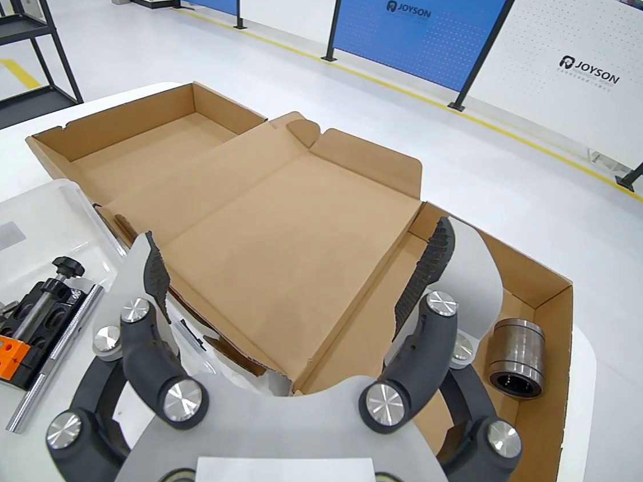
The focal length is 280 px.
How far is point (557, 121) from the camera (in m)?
2.018
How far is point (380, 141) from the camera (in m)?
1.900
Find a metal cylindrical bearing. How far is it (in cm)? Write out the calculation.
Location: (518, 359)
Edge pixels: (514, 397), (515, 317)
Apparent size = √((515 − 514)² + (397 − 317)²) = 80 px
Physical size ≈ 8.2 cm
Distance = focal length × physical size ÷ apparent size = 280 × 8.2 ÷ 80 = 28.7 cm
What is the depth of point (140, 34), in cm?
295.9
